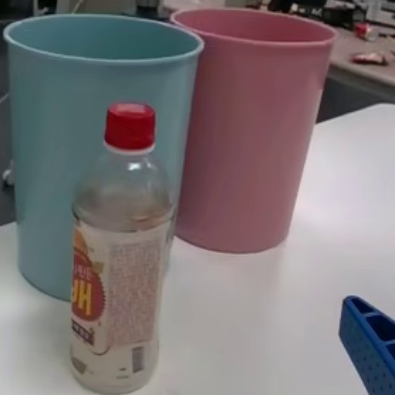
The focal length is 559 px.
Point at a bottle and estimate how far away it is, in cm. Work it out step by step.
Position in the image: (119, 257)
Edge pixels: (73, 248), (170, 250)
Size in the image = √((170 - 73)² + (250 - 248)²) = 97 px
Actual size ≈ 6.5 cm
Distance = focal length × actual size / size in the image = 559 × 6.5 / 97 = 37.5 cm
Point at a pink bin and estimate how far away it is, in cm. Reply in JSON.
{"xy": [256, 124], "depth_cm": 51.2}
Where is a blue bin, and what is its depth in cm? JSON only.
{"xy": [83, 130], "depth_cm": 41.4}
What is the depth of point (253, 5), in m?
2.380
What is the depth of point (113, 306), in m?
0.369
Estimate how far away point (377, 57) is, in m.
1.742
